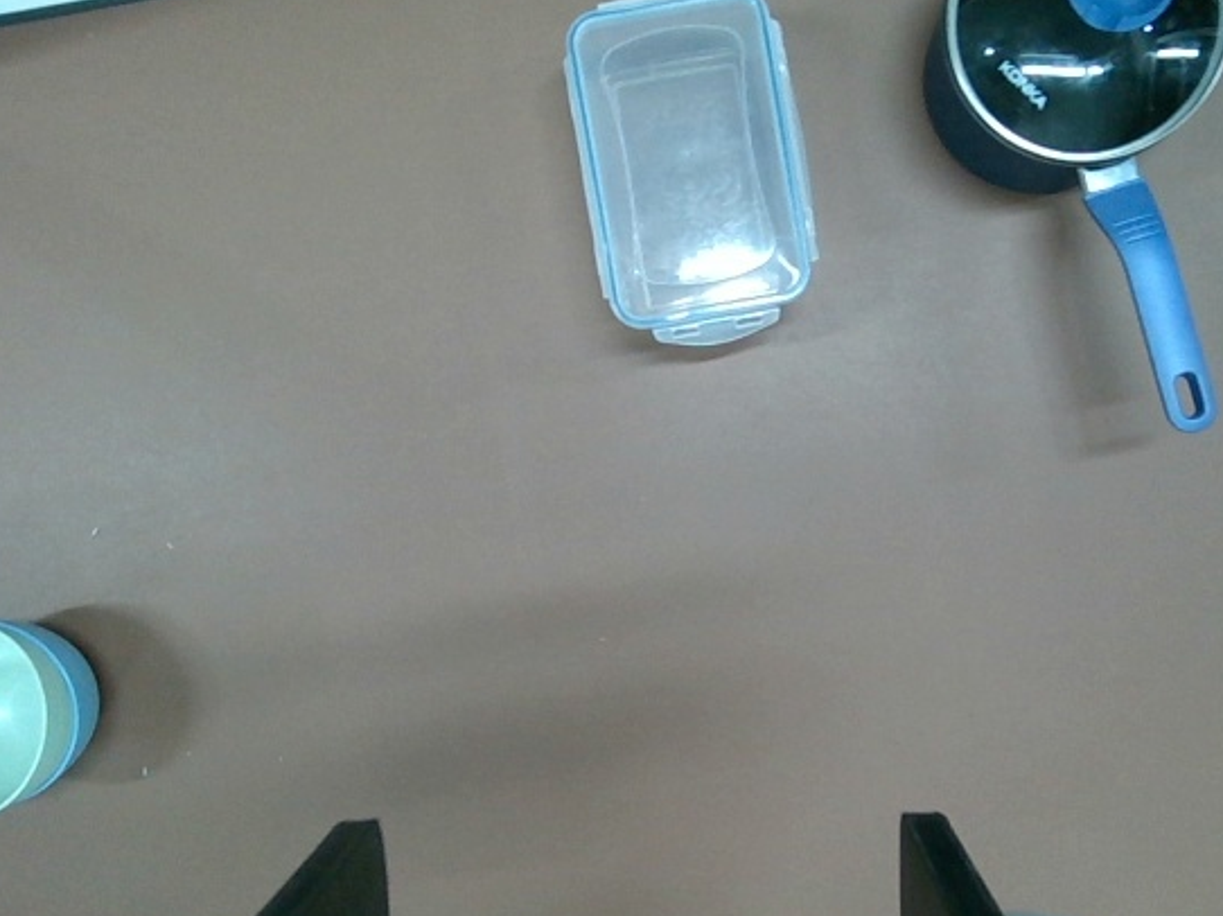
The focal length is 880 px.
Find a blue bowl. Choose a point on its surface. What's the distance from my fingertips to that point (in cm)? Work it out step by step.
Where the fingertips would meet: at (645, 831), depth ~ 16.4 cm
Blue bowl: at (73, 702), depth ~ 61.9 cm
Forward = object depth - fingertip depth = 61.9 - 16.4 = 45.5 cm
Right of the fingertips ~ -44.0 cm
Down from the fingertips ~ 7.6 cm
Distance = sqrt(forward**2 + right**2 + down**2) = sqrt(45.5**2 + (-44.0)**2 + 7.6**2) = 63.7 cm
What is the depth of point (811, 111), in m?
0.618
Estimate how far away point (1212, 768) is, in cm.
64.0
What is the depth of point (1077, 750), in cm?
64.3
